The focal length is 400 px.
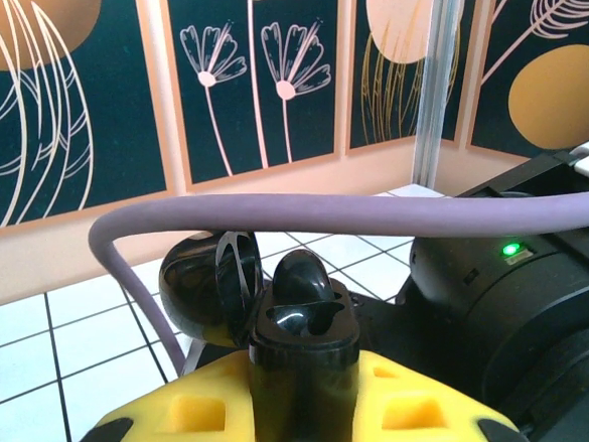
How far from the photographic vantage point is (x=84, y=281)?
2.020ft

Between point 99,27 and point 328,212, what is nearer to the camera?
point 328,212

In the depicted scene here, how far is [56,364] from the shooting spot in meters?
0.46

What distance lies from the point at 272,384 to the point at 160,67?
0.60 m

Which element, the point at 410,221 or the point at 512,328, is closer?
the point at 410,221

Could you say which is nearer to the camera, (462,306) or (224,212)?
(224,212)

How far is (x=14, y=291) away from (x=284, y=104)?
52.1 centimetres

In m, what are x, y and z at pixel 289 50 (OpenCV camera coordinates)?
(-0.008, -0.292, 0.690)

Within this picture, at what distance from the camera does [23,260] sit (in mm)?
562

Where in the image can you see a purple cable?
(375, 213)

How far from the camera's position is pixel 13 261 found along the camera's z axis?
556 millimetres

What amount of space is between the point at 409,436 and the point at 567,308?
68mm

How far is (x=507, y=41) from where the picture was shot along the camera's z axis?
30.34 inches

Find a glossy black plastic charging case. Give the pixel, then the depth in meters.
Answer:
[304, 339], 0.063 meters

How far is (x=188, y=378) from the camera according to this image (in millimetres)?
75

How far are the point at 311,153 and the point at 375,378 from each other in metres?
0.74

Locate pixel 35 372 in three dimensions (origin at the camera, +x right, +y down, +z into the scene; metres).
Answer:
(-0.297, 0.173, 0.446)

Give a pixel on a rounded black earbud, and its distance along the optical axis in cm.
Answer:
(300, 277), 7.3 cm

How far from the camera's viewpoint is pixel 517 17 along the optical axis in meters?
0.75

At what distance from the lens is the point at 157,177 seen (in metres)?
0.63
